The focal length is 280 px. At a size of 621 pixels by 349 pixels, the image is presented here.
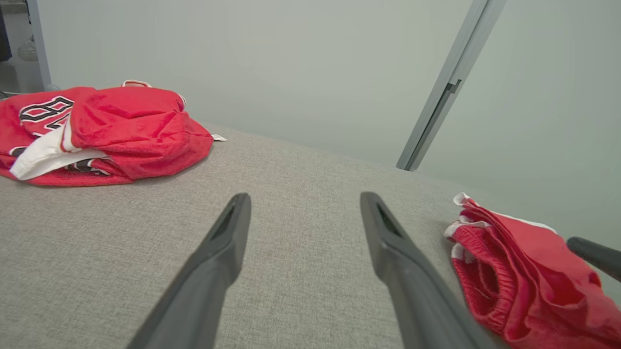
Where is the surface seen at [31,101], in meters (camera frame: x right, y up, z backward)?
(-0.311, 0.081, -0.296)

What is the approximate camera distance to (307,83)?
68.1 cm

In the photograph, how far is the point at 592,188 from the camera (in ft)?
2.55

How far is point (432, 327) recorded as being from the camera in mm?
58

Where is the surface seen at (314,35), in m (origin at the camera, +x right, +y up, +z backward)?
(0.008, 0.314, -0.627)

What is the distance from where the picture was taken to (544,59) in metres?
0.62

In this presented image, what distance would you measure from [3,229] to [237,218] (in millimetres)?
243

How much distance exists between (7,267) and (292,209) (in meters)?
0.22

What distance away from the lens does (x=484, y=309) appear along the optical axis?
220 millimetres

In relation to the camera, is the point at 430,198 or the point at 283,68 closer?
the point at 430,198

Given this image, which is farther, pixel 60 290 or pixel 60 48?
pixel 60 48

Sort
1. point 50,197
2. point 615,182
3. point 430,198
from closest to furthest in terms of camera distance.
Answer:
point 50,197
point 430,198
point 615,182

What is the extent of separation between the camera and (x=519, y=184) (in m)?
0.79

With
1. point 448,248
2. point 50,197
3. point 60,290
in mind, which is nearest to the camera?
point 60,290

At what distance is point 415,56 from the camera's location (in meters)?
0.64

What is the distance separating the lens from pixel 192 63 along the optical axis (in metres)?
0.67

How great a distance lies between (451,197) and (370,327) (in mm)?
283

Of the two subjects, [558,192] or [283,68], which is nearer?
[283,68]

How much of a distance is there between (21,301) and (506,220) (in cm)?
38.5

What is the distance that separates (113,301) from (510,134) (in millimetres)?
877

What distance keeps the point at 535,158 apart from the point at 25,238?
1009 mm

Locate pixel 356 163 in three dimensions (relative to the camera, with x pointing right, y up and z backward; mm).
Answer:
(74, 17, -440)

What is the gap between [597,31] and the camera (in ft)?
1.92
